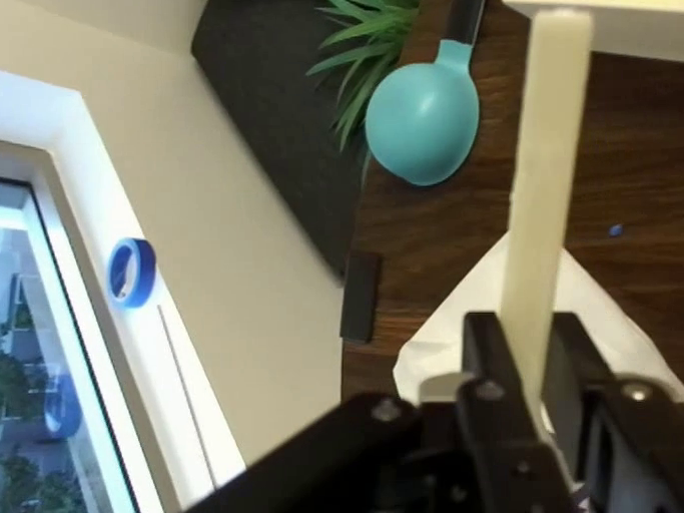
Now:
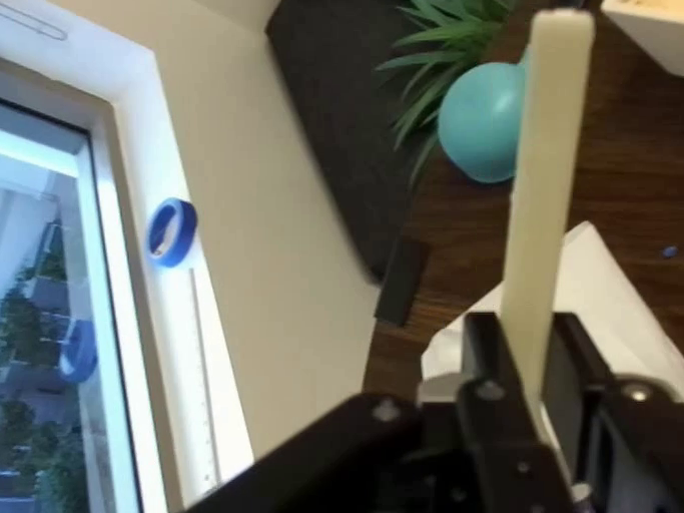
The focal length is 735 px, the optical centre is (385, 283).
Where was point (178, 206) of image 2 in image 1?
[134, 245]
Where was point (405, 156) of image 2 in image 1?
[352, 156]
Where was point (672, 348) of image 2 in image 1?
[637, 330]
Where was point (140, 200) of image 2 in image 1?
[94, 245]
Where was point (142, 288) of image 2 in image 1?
[113, 331]
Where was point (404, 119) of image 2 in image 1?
[344, 120]
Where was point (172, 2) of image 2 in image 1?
[90, 38]
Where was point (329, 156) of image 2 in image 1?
[277, 167]
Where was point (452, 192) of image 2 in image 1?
[394, 200]
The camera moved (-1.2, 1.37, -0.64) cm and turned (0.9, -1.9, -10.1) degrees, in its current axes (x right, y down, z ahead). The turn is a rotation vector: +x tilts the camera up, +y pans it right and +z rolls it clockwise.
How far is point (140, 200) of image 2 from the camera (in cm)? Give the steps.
In image 1: (94, 245)
Lens distortion: small
Without the rotation = (94, 245) rotated by (-0.9, 1.9, 10.1) degrees = (132, 209)
Disparity in y = 209 − 200 = 9 px, too small to triangulate
Depth by eye ≈ 114.9 cm
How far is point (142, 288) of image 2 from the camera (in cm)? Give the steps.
In image 1: (113, 331)
Lens distortion: small
Without the rotation = (113, 331) rotated by (-0.9, 1.9, 10.1) degrees = (135, 296)
Disparity in y = 296 − 288 = 8 px, too small to triangulate
Depth by eye ≈ 106.0 cm
